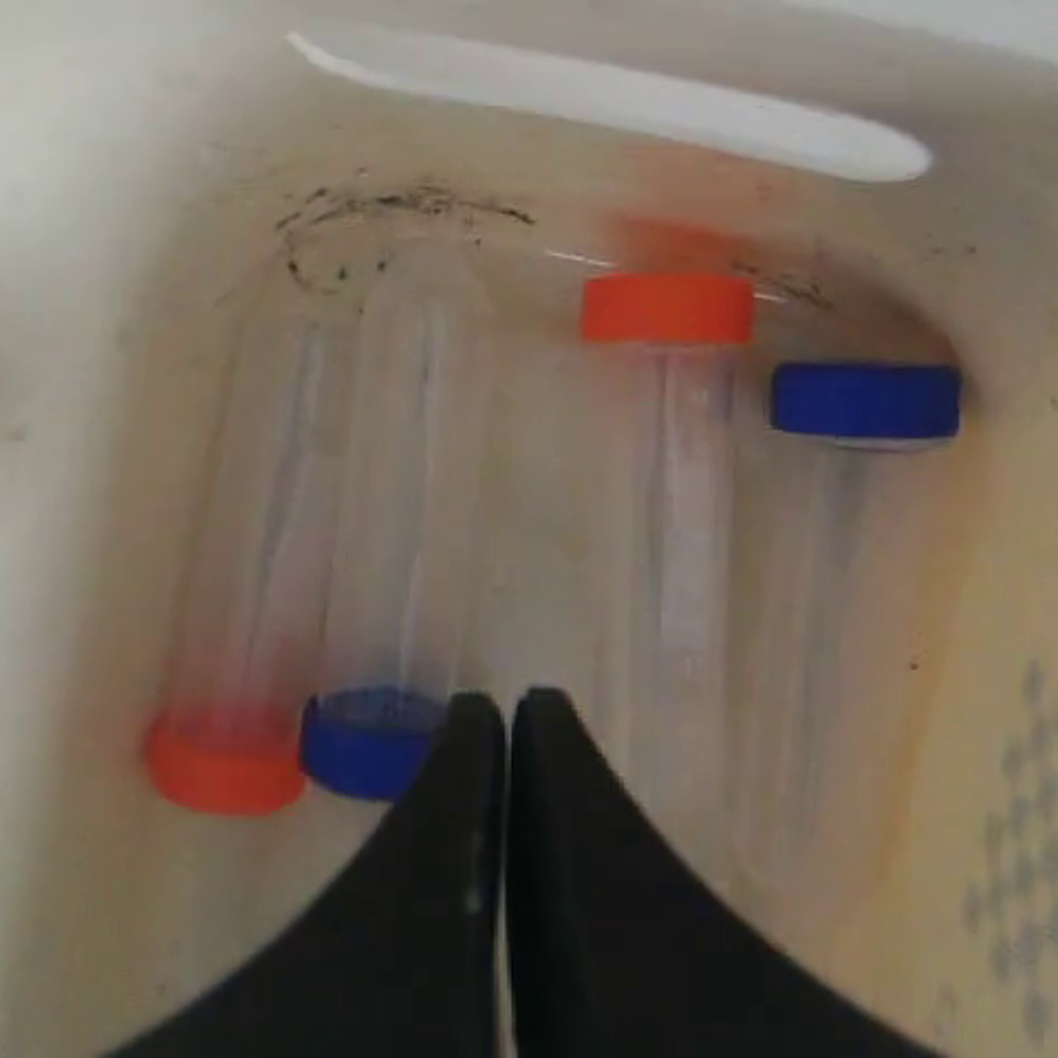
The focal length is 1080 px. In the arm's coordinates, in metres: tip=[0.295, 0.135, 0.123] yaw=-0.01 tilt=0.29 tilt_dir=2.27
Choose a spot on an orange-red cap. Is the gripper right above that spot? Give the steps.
Orange-red cap: at (629, 307)
Spot straight below the gripper: (611, 546)
Offset right in the image ≈ 0.002 m
Offset up in the image ≈ 0.053 m
Image right, in the arm's axes = (cos(yaw), sin(yaw)) = (cos(-0.01), sin(-0.01)) = (1.000, -0.010)
Image up, in the arm's axes = (-sin(yaw), cos(yaw)) = (0.010, 1.000)
Move = offset right × image right + offset up × image up = 0.002 × (1.000, -0.010) + 0.053 × (0.010, 1.000) = (0.003, 0.053) m
New position = tip + move = (0.295, 0.135) + (0.003, 0.053) = (0.298, 0.188) m
Length of the move = √(0.003² + 0.053²) = 0.053 m
Lined up (within 0.02 m)? 0.053 ≥ 0.02, so no
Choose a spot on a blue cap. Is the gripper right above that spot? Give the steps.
Blue cap: at (369, 737)
Spot straight below the gripper: (611, 546)
Offset right in the image ≈ -0.054 m
Offset up in the image ≈ -0.047 m
Image right, in the arm's axes = (cos(yaw), sin(yaw)) = (cos(-0.01), sin(-0.01)) = (1.000, -0.010)
Image up, in the arm's axes = (-sin(yaw), cos(yaw)) = (0.010, 1.000)
Move = offset right × image right + offset up × image up = -0.054 × (1.000, -0.010) + (-0.047) × (0.010, 1.000) = (-0.054, -0.046) m
New position = tip + move = (0.295, 0.135) + (-0.054, -0.046) = (0.241, 0.089) m
Length of the move = √((-0.054)² + (-0.046)²) = 0.071 m
Lined up (within 0.02 m)? 0.071 ≥ 0.02, so no
